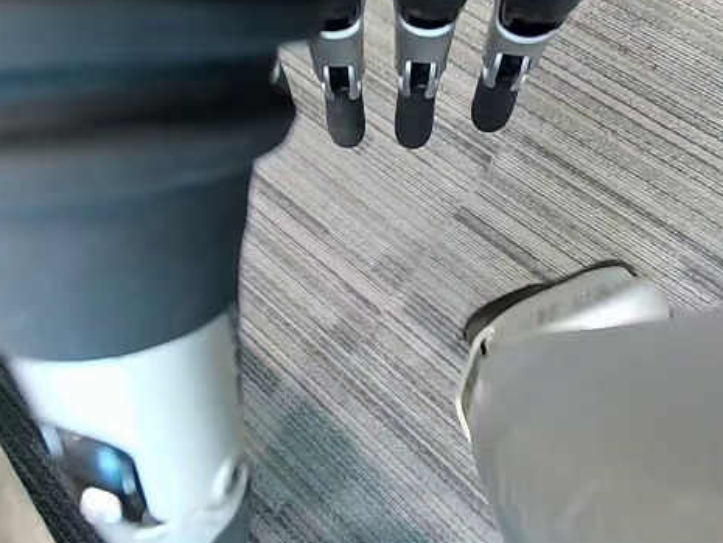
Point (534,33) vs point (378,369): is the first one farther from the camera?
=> no
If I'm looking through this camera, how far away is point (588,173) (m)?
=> 0.497
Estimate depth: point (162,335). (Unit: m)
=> 0.067
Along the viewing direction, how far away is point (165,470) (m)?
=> 0.077
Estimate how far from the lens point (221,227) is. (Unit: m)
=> 0.065
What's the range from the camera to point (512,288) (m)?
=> 0.514
